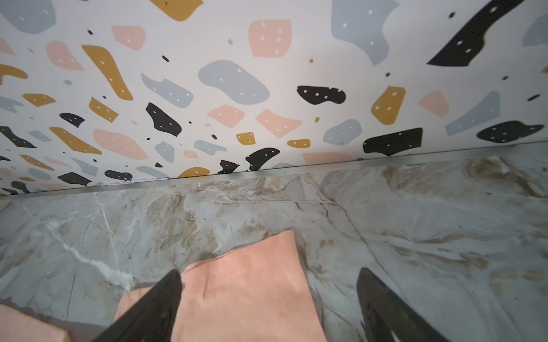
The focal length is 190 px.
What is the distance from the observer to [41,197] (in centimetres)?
34.0

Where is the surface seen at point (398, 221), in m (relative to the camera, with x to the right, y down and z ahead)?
(0.114, 0.043, 0.169)

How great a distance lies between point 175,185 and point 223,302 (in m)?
0.157

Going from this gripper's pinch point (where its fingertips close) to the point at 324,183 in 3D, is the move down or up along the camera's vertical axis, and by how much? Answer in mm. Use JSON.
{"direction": "up", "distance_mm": 35}

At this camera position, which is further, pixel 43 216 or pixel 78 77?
pixel 43 216

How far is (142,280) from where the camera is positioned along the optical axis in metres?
0.206

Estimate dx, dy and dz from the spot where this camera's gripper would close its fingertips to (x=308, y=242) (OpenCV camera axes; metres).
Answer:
(0.038, 0.015, 0.086)

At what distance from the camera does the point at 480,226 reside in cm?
15.2

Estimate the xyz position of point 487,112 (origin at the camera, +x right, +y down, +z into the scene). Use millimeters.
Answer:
(192, -47, 169)

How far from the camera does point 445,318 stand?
0.131 m

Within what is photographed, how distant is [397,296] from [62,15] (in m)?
0.255

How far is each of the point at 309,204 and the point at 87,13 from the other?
227mm

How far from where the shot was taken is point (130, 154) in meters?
0.267

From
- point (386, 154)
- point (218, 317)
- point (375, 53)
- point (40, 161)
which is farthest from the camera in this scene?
point (40, 161)

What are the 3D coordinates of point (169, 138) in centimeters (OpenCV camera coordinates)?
(-12.1, -3.5, 23.4)

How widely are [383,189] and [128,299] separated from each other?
0.916ft

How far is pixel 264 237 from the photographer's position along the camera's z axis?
0.194 m

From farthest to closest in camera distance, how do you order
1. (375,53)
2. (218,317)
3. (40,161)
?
(40,161)
(218,317)
(375,53)

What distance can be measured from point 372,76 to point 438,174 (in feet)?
0.359

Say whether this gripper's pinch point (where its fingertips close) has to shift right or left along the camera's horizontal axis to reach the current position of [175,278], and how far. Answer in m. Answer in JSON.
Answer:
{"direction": "left", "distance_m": 0.042}

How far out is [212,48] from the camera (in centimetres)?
14.7

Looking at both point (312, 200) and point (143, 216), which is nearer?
point (312, 200)

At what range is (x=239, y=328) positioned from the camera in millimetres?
160

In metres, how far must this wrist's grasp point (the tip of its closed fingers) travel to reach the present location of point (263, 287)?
0.090

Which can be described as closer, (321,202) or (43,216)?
(321,202)

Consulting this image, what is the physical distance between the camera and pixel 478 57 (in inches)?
5.36

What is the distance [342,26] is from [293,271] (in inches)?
7.12
